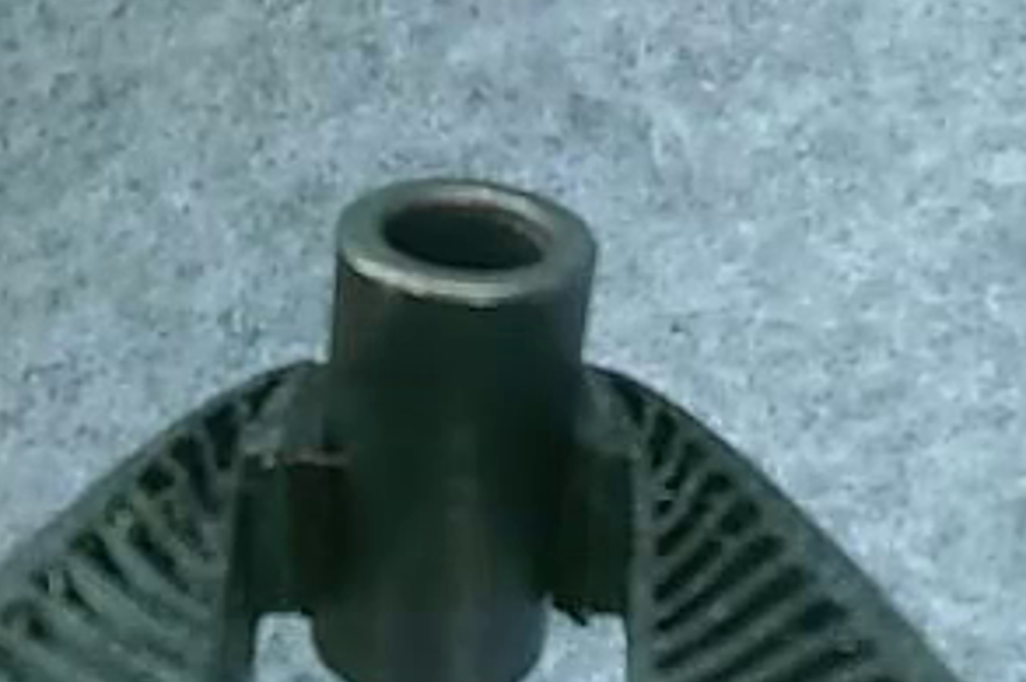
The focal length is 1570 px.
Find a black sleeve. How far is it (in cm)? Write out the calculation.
Position in the image: (453, 494)
Endpoints: (278, 444), (611, 444)
Size in the image = 611 − 278 = 333 px
Actual size ≈ 2.4 cm
Depth = focal length × actual size ÷ size in the image = 1570 × 2.4 ÷ 333 = 11.3 cm
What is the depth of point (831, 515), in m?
0.171
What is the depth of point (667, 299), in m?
0.186
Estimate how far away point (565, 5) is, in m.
0.205
